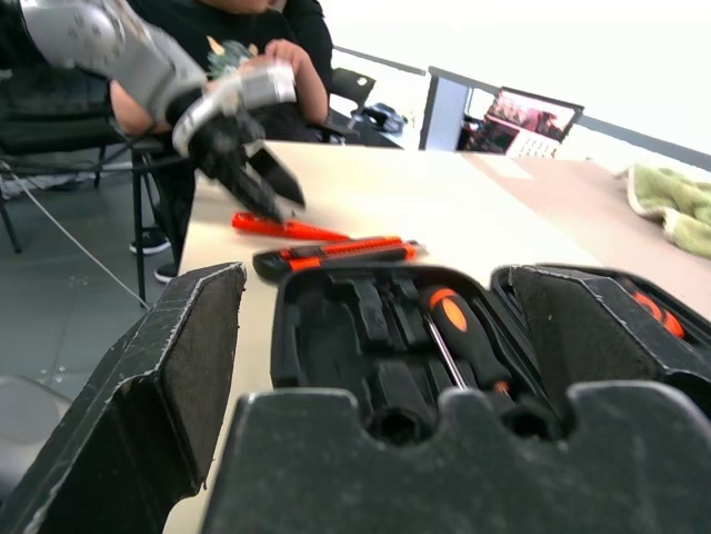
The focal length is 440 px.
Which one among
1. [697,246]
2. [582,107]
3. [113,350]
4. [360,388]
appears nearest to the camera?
[113,350]

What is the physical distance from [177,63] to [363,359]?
0.294 meters

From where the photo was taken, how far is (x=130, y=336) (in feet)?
0.210

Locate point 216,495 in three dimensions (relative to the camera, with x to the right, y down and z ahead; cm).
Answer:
(-1.3, 2.3, 4.2)

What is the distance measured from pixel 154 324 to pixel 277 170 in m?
0.351

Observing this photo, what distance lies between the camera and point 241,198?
368 mm

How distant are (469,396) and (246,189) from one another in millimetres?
333

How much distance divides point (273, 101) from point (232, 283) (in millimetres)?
296

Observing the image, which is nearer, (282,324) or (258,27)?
(282,324)

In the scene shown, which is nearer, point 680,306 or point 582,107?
point 680,306

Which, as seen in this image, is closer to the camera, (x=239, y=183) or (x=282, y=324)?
(x=282, y=324)

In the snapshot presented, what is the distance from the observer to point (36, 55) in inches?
13.02

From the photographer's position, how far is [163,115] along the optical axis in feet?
1.241

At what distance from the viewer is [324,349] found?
263 mm

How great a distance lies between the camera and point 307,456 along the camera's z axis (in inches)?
1.80

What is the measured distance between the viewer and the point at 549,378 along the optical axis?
8.4cm

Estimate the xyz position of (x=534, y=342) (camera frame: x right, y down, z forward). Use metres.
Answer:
(0.038, 0.016, 0.090)

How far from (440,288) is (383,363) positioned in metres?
0.092

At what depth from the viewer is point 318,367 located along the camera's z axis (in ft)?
0.816

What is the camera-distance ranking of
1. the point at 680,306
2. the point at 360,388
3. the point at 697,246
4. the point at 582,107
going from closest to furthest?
the point at 360,388
the point at 680,306
the point at 697,246
the point at 582,107

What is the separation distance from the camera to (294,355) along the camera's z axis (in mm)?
233

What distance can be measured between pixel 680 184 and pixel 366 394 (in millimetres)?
563

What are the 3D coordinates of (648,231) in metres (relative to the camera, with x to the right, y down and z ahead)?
(0.349, -0.039, 0.508)
